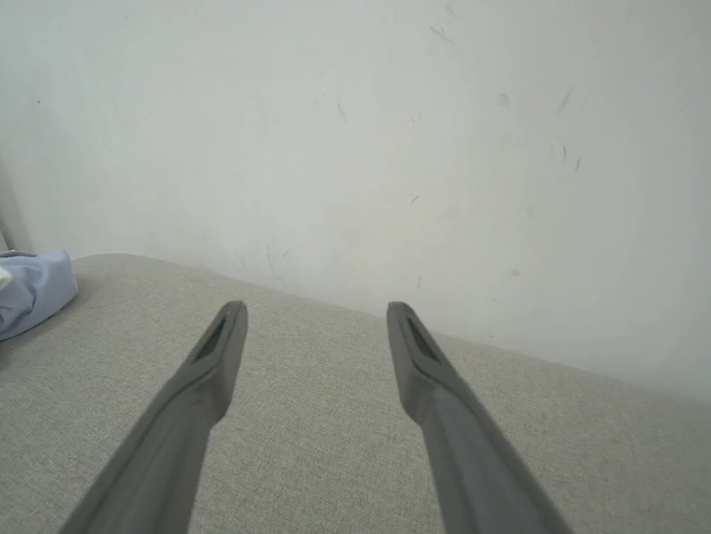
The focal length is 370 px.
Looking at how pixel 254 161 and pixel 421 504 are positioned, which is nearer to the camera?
pixel 421 504

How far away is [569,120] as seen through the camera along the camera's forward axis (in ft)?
1.40

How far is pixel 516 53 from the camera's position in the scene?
1.354 ft

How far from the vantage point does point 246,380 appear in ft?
1.05

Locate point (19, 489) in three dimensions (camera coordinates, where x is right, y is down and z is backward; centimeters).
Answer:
(-22.1, 14.8, -21.1)

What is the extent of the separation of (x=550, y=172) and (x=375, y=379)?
0.32m

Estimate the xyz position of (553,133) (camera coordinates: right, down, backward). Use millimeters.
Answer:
(226, -153, -436)

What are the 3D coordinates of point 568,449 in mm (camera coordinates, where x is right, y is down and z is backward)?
(171, 147, -306)

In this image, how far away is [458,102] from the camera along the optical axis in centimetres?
45.1

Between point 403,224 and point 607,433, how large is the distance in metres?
0.33

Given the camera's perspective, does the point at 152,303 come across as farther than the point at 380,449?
Yes

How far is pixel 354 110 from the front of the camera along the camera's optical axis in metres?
0.49

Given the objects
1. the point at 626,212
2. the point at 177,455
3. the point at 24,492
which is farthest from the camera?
the point at 626,212

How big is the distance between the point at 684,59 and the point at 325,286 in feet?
1.71

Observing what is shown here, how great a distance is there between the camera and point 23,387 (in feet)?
0.92

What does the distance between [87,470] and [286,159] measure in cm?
45.2

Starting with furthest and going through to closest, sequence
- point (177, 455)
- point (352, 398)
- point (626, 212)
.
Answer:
1. point (626, 212)
2. point (352, 398)
3. point (177, 455)

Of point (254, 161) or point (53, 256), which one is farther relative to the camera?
point (254, 161)

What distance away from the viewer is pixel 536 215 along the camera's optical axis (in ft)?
1.58

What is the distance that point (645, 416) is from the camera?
363 millimetres

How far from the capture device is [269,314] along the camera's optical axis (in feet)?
1.42

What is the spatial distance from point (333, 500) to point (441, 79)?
44.6 centimetres

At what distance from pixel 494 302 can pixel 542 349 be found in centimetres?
10.0
